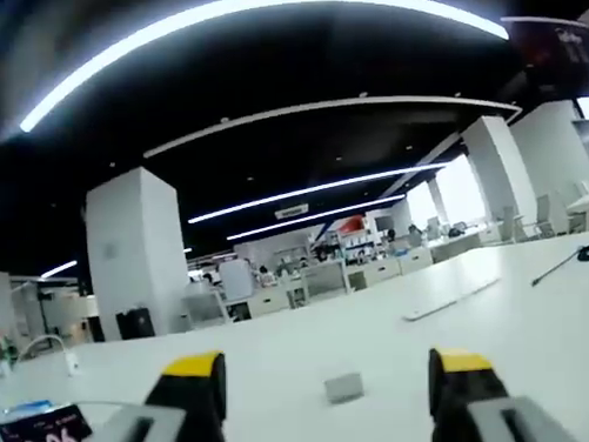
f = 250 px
**What distance is the spot at pixel column 516, row 122 from the camera at (meters)? Number only.**
3.34

**checking depth order, the spot at pixel column 322, row 104 or the spot at pixel column 363, row 376 nearer the camera?**
spot at pixel column 363, row 376

**For this image, determine the depth of the spot at pixel column 507, row 87. Answer in meters. Number only.**
2.52

**Estimate the distance from the camera to the spot at pixel column 362, row 152. Answer in meters. Number only.**
4.35

**Checking: how far is the spot at pixel column 147, row 299 from my camera right now (meters)? Number only.**
2.34

**Checking: how far is the spot at pixel column 521, row 145 from my camera right now (meters)? Number only.**
3.37

